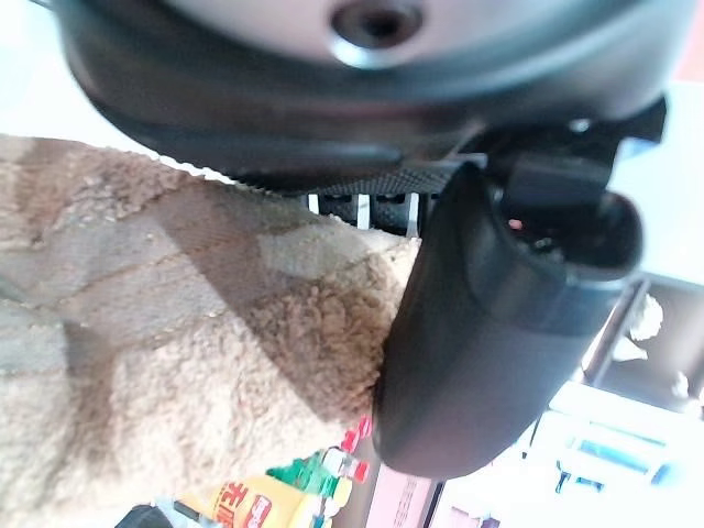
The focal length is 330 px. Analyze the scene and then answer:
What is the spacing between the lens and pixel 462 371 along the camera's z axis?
0.066 meters

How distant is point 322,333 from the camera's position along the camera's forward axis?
3.38 inches

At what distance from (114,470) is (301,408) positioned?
0.048 meters

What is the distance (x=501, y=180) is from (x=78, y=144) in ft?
0.364

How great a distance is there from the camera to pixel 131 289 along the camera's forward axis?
8.9 cm

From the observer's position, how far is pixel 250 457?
0.286 ft

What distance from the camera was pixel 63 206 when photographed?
87mm

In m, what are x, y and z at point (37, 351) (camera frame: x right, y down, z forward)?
(-0.086, 0.018, 0.085)

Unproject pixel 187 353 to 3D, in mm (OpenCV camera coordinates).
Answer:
(-49, 20, 89)

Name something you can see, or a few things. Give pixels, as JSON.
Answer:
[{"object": "cloth", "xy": [165, 319]}]

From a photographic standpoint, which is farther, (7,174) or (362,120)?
(7,174)

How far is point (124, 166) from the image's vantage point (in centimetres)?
9.0

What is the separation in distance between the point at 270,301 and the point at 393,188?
43 millimetres

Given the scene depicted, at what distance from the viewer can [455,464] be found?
86mm

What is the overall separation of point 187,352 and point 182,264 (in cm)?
2.3

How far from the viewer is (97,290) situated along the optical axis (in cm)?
8.8

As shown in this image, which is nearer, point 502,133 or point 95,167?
point 502,133
